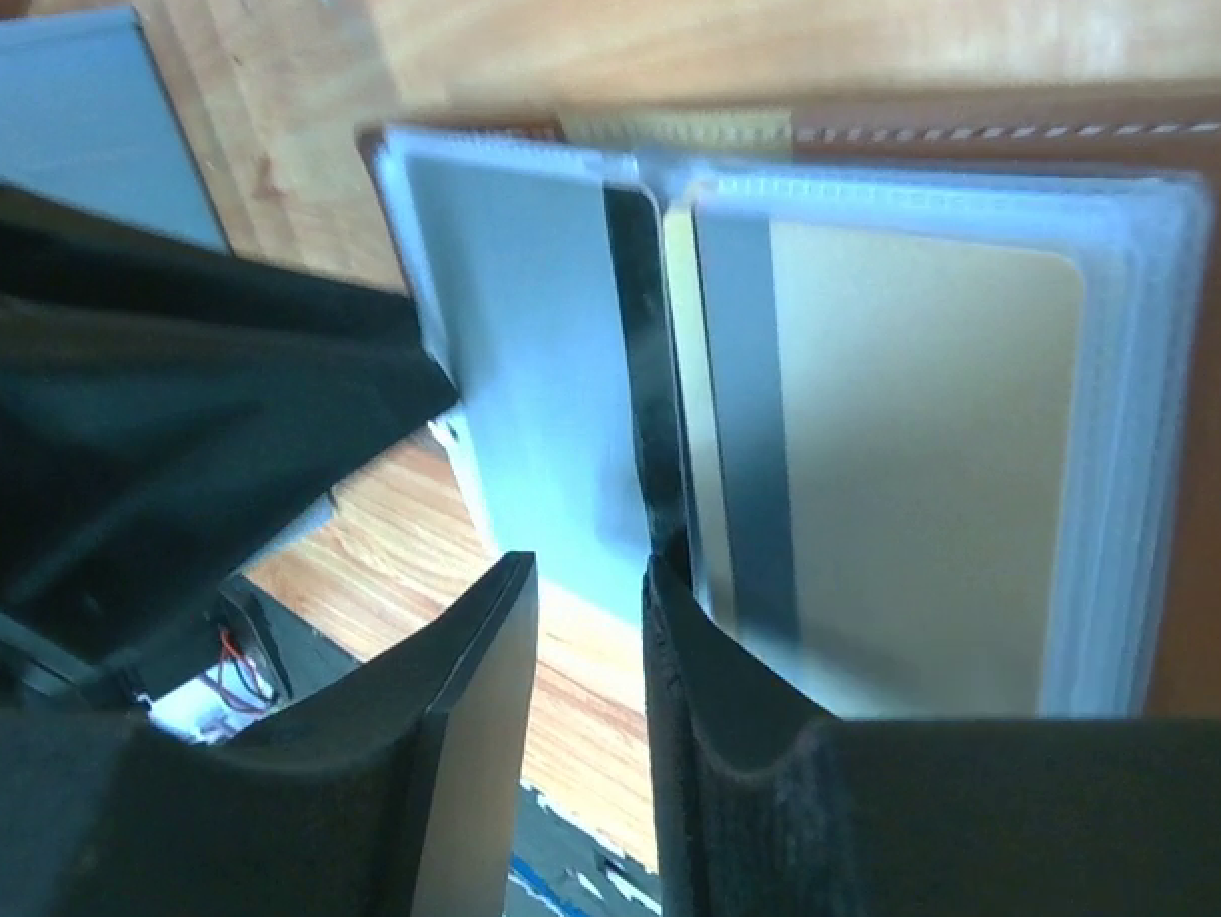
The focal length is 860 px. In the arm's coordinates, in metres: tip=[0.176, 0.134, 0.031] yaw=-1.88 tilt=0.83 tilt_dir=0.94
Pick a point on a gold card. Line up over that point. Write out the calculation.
Gold card: pixel (919, 463)
Spot straight below the gripper: (624, 545)
Offset right in the image: about 0.048 m
Offset up in the image: about 0.044 m
Image right, in the arm's axes = (cos(yaw), sin(yaw)) = (cos(-1.88), sin(-1.88)) = (-0.304, -0.953)
Image up, in the arm's axes = (-sin(yaw), cos(yaw)) = (0.953, -0.304)
Move = offset right * image right + offset up * image up = 0.048 * (-0.304, -0.953) + 0.044 * (0.953, -0.304) = (0.027, -0.059) m
Target = tip + move = (0.176, 0.134) + (0.027, -0.059) = (0.203, 0.075) m
Distance to move = sqrt(0.027^2 + (-0.059)^2) = 0.065 m
Lined up before the move (within 0.02 m)? 0.065 >= 0.02, so no
